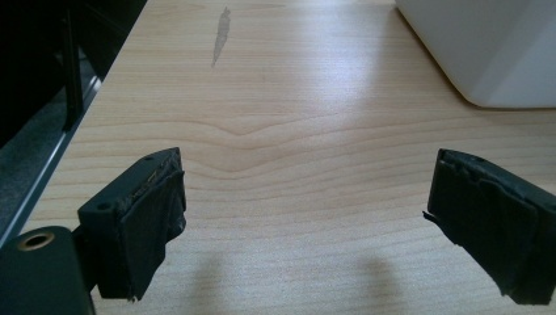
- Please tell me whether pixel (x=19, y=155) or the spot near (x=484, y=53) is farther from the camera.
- Of pixel (x=19, y=155) and the spot near (x=484, y=53), the one sitting further away is pixel (x=19, y=155).
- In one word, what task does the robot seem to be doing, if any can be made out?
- Unclear
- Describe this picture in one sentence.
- Two black gripper fingers are open above a light wood-grain surface, with part of a smooth pale object at the top right.
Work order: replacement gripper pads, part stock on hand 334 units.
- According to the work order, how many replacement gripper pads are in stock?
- There are 334 units in stock.
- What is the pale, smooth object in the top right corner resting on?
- It is resting on the light wood-grain tabletop.
